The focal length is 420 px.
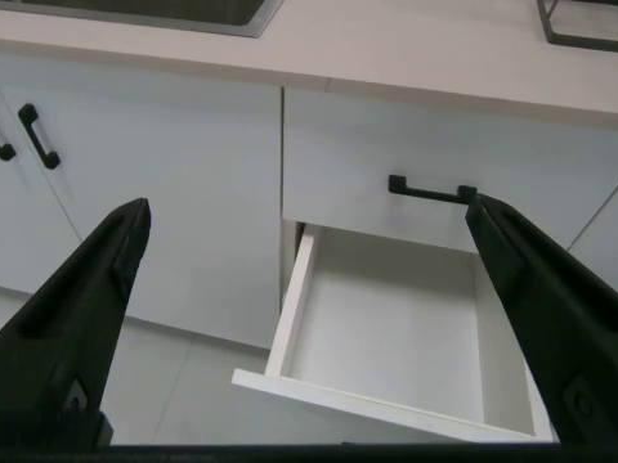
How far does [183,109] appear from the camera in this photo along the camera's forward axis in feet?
1.605

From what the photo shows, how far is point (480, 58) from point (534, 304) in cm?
43.6

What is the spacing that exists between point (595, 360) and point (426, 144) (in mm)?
411

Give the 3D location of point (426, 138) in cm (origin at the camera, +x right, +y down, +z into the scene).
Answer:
(12.5, -10.0, 46.2)

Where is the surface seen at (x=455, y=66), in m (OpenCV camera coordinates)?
(0.151, -0.171, 0.448)

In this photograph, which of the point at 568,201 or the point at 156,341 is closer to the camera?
the point at 568,201

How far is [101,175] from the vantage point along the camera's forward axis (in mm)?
605

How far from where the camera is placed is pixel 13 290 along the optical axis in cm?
105.8

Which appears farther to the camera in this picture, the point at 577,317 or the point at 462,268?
the point at 462,268

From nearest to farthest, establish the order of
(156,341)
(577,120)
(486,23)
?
(577,120) < (486,23) < (156,341)

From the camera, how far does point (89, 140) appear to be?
0.557m

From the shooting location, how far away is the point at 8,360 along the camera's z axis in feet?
0.225

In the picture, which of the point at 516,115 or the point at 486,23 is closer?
the point at 516,115

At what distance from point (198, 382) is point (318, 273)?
0.425m

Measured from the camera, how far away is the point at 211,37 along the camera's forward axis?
1.526ft

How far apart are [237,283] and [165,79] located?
38.7cm

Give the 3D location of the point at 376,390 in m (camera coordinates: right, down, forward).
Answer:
(0.100, 0.239, 0.634)

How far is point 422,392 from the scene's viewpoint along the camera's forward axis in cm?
64.0

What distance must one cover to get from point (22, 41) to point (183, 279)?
1.475 ft

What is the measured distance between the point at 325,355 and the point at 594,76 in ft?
1.615

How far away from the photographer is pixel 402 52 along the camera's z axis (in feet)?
1.521

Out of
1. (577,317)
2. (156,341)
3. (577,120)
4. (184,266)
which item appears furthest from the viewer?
(156,341)

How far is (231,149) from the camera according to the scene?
52.2cm
